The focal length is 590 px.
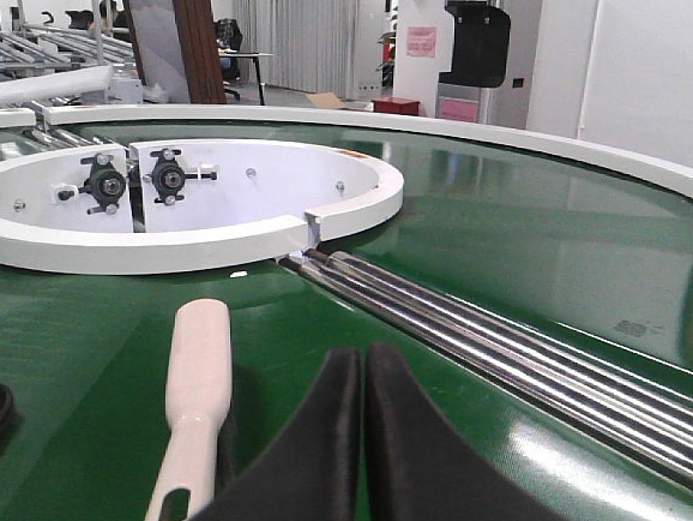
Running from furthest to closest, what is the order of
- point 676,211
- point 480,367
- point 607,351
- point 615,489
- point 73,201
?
point 73,201 > point 676,211 > point 607,351 > point 480,367 > point 615,489

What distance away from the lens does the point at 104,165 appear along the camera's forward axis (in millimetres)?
1031

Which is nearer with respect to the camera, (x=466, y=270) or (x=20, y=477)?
(x=20, y=477)

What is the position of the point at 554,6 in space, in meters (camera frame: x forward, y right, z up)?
(3.413, 1.212, 1.481)

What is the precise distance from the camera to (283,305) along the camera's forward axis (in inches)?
22.80

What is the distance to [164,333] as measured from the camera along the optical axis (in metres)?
0.52

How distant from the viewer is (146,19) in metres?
2.15

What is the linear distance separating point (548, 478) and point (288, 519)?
345 mm

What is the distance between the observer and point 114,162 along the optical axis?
3.424 feet

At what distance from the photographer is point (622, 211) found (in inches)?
36.51

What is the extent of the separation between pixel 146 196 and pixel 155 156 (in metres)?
0.08

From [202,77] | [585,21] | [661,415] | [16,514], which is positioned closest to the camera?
[16,514]

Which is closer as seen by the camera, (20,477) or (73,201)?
(20,477)

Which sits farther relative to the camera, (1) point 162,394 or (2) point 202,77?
(2) point 202,77

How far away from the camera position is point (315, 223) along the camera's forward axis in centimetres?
70.8

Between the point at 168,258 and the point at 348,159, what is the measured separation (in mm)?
511

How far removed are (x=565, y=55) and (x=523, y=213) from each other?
117.36 inches

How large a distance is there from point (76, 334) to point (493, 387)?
1.145ft

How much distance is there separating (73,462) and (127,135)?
1.18m

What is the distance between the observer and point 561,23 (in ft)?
11.22

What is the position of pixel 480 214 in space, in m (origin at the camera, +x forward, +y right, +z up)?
(0.893, 0.203, 0.070)

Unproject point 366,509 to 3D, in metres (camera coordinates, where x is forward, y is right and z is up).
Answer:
(0.337, 0.011, -0.139)

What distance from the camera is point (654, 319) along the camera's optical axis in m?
0.57
